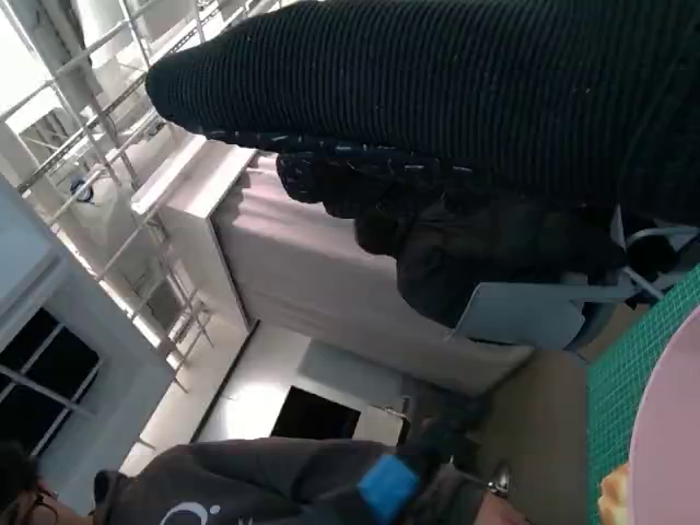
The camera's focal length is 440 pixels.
1. how far away is the point at column 237, row 106 from the camera in this shot
(Unit: inches) Leave out the unit.
2.9
2. Measure the point at column 413, row 131 to the point at column 237, row 106, straight line. (Unit: inches) Leave out the unit.
1.2
3. Calculate the distance from the point at column 263, row 86 to the point at column 555, row 189. (Unit: inches) Leave out the unit.
1.9
4. how far away is the point at column 263, row 86 from the camera in this shot
(Unit: inches) Leave out the unit.
2.8
5. How far back from the lens is the point at column 403, row 73 in inches? Leave out the unit.
2.5
6. What distance is the point at column 413, row 131 from the camera at in inches? Leave out the unit.
2.6
